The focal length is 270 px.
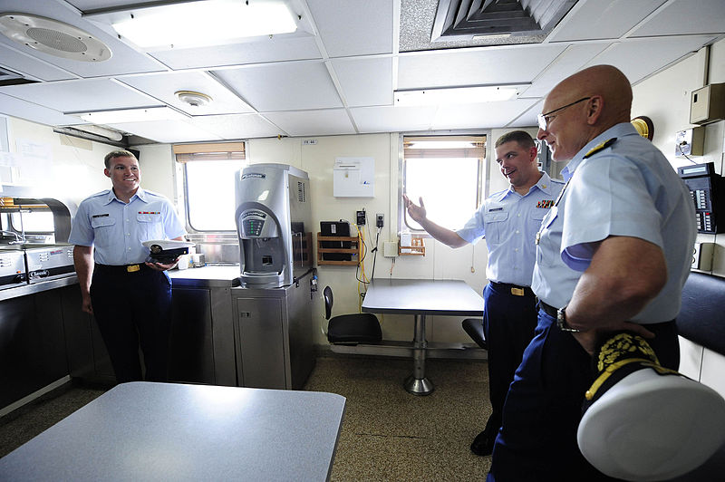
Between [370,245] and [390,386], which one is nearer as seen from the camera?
[390,386]

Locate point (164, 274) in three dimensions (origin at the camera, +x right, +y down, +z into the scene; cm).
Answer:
(-153, 26, 210)

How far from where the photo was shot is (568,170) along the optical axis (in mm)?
1062

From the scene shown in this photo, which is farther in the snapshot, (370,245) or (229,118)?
(370,245)

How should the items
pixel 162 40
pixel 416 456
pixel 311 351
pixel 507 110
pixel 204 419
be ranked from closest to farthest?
pixel 204 419
pixel 162 40
pixel 416 456
pixel 507 110
pixel 311 351

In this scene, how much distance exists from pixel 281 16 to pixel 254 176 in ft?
3.82

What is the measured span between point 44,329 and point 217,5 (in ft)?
9.91

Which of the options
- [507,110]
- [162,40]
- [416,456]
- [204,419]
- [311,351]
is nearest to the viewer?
[204,419]

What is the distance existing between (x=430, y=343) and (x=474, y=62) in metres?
2.41

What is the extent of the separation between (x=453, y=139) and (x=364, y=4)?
6.46 feet

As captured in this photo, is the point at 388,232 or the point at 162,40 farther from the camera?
the point at 388,232

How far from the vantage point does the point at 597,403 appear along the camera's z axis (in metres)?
0.66

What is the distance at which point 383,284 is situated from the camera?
9.29ft

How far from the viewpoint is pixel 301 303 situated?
259cm

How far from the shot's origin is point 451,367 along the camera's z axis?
2.80 m

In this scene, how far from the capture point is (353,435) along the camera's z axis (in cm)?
195

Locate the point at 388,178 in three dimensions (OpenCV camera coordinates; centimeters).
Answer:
(28, -68, 294)

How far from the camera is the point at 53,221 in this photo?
8.36ft

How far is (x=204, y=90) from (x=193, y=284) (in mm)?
1525

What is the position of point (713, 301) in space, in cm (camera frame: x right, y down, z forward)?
(173, 30, 134)

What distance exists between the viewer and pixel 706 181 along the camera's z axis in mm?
1402

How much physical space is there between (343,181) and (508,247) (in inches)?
70.8

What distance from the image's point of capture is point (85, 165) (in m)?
2.88
